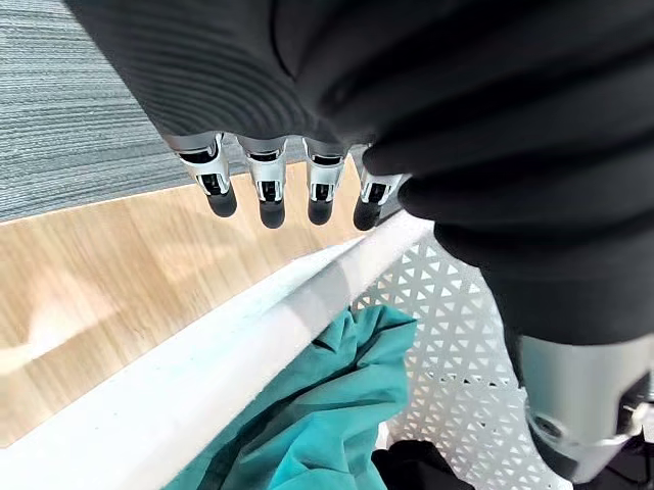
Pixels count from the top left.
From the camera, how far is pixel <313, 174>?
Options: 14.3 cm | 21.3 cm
14.3 cm

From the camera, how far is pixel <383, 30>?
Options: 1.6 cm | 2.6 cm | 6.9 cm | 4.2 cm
4.2 cm

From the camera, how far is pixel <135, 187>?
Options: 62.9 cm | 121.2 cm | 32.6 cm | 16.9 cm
62.9 cm

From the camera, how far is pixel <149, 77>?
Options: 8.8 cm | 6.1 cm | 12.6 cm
6.1 cm

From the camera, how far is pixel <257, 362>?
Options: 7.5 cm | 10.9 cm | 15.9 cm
7.5 cm

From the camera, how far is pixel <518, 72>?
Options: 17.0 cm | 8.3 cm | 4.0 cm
4.0 cm

